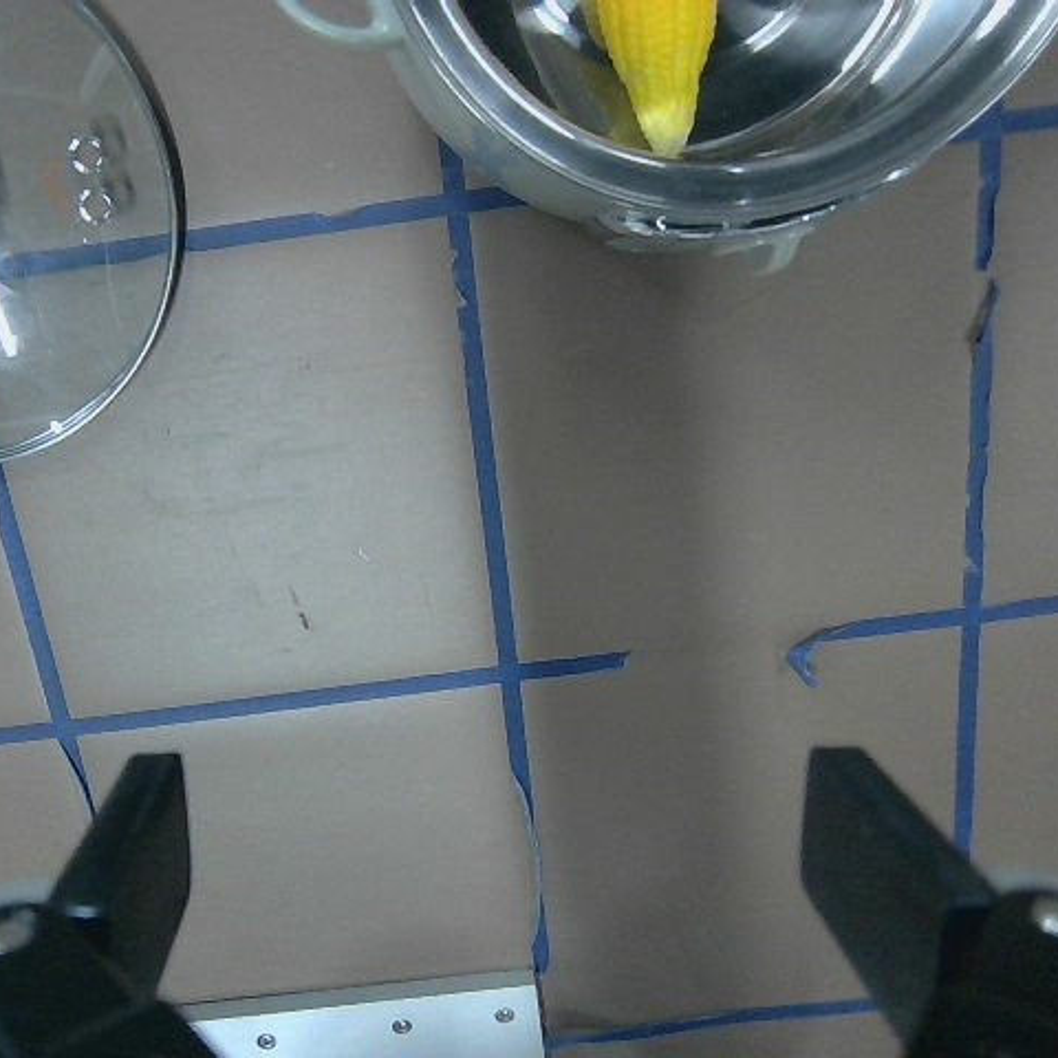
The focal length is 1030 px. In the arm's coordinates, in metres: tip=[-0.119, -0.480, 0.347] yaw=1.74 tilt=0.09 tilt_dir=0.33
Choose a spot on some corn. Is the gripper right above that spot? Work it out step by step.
Corn: pixel (653, 38)
Where the gripper would land: (448, 394)
Offset right in the picture ≈ 0.074 m
Offset up in the picture ≈ 0.143 m
Picture right, in the arm's axes = (cos(yaw), sin(yaw)) = (cos(1.74), sin(1.74)) = (-0.168, 0.986)
Picture up, in the arm's axes = (-sin(yaw), cos(yaw)) = (-0.986, -0.168)
Move = offset right * picture right + offset up * picture up = 0.074 * (-0.168, 0.986) + 0.143 * (-0.986, -0.168) = (-0.153, 0.049) m
Target = tip + move = (-0.119, -0.480) + (-0.153, 0.049) = (-0.272, -0.431) m
Distance to move = sqrt((-0.153)^2 + 0.049^2) = 0.161 m
Lined up (within 0.02 m)? 0.161 >= 0.02, so no
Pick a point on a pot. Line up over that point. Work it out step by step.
Pot: pixel (829, 98)
Where the gripper would land: (448, 394)
Offset right in the picture ≈ 0.147 m
Offset up in the picture ≈ 0.123 m
Picture right, in the arm's axes = (cos(yaw), sin(yaw)) = (cos(1.74), sin(1.74)) = (-0.168, 0.986)
Picture up, in the arm's axes = (-sin(yaw), cos(yaw)) = (-0.986, -0.168)
Move = offset right * picture right + offset up * picture up = 0.147 * (-0.168, 0.986) + 0.123 * (-0.986, -0.168) = (-0.146, 0.124) m
Target = tip + move = (-0.119, -0.480) + (-0.146, 0.124) = (-0.265, -0.356) m
Distance to move = sqrt((-0.146)^2 + 0.124^2) = 0.192 m
Lined up before the move (within 0.02 m)? 0.192 >= 0.02, so no
